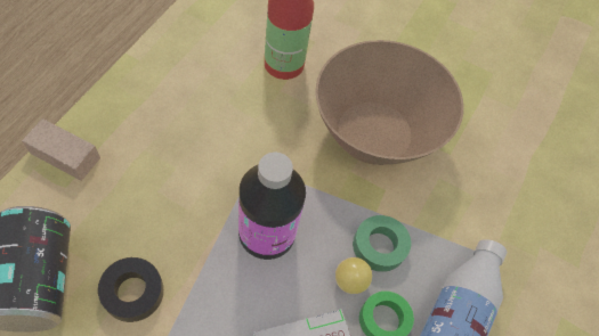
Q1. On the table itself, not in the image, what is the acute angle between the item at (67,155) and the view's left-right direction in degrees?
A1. Around 27 degrees

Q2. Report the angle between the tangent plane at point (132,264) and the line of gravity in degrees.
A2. Around 90 degrees

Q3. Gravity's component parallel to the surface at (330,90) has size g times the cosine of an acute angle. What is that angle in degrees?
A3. Around 27 degrees

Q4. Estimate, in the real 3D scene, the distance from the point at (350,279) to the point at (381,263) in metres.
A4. Around 0.047 m

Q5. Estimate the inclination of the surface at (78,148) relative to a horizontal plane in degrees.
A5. Around 0 degrees

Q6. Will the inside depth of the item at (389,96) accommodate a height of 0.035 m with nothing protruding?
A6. Yes

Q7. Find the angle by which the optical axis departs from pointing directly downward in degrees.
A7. Around 32 degrees

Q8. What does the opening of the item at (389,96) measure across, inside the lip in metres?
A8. Around 0.162 m

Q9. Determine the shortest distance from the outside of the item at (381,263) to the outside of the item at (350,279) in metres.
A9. Around 0.006 m

